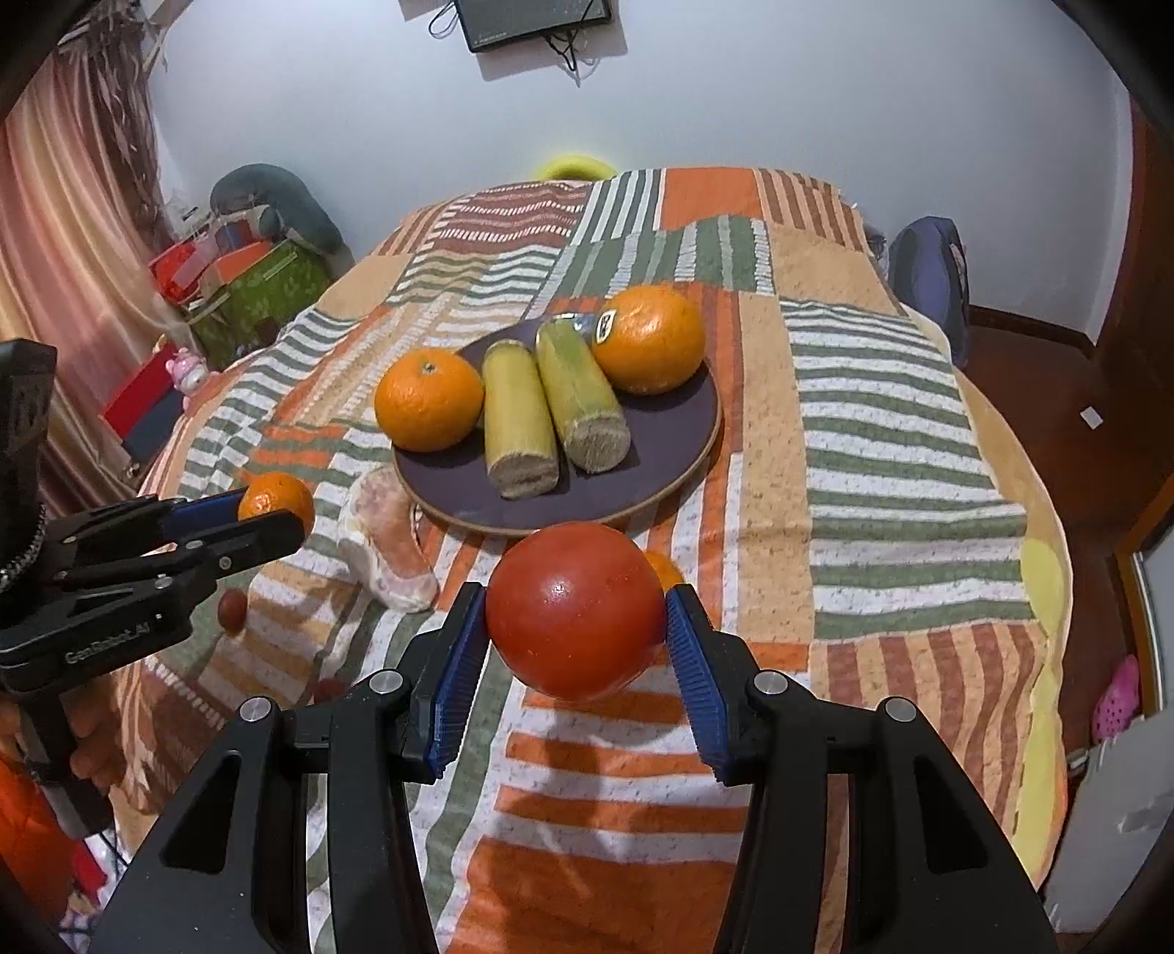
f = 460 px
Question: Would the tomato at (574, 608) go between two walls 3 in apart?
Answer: yes

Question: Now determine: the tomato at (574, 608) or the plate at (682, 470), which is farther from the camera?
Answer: The plate.

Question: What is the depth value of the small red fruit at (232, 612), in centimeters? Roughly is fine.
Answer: Looks like 20 cm.

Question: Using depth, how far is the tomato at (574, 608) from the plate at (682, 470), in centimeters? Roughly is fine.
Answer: About 13 cm.

